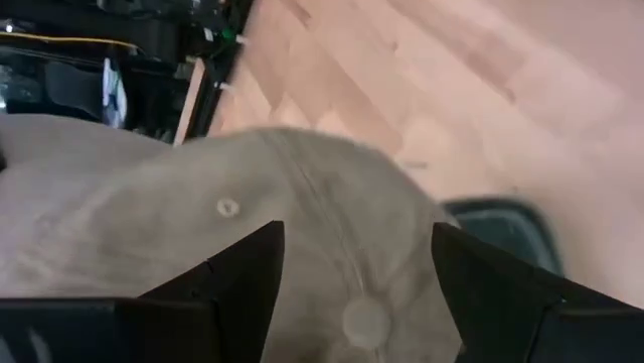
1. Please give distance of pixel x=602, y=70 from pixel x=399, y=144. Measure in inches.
It's about 7.2 in.
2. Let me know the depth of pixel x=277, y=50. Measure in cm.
Approximately 55.7 cm.
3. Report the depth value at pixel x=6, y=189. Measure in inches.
It's about 5.9 in away.
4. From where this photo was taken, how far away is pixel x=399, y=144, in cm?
Maybe 36.9 cm.
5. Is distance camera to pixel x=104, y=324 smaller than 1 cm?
Nope
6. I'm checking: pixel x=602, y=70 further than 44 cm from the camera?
Nope
